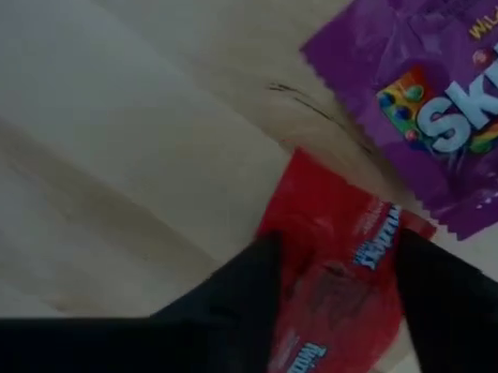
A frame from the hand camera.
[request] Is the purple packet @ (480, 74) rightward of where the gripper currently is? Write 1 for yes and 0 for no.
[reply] 1
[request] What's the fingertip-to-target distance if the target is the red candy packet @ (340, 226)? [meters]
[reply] 0.007 meters
